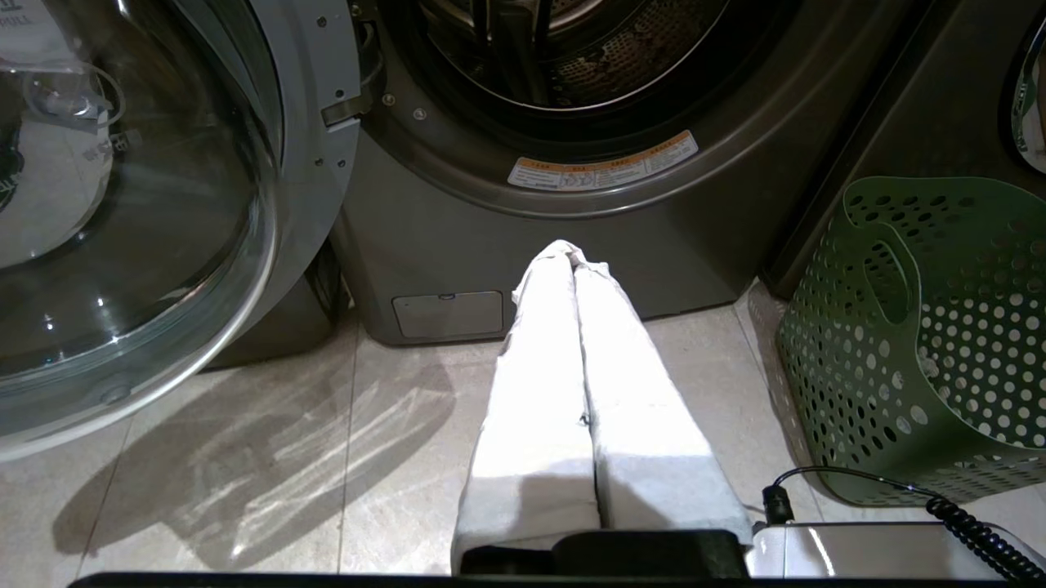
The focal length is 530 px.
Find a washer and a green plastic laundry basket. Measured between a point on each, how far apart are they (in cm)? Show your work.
Washer: pixel (619, 127), depth ≈ 65.6 cm
Green plastic laundry basket: pixel (913, 337), depth ≈ 55.1 cm
Gap in the image plane ≈ 38.5 cm
Depth gap = 65.6 − 55.1 = 10.5 cm
Straight-line distance = √(gap in the image plane² + depth gap²) = √(38.5² + 10.5²) = 39.9 cm
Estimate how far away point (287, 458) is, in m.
0.766
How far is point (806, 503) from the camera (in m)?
0.741
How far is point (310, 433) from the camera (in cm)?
79.1
